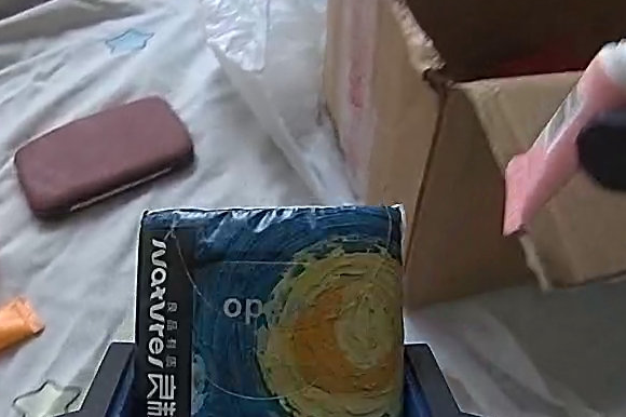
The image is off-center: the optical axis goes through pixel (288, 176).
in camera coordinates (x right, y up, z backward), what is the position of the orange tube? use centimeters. [-13.2, -6.7, -32.3]
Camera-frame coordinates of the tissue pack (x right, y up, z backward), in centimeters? [0.0, -3.3, -9.9]
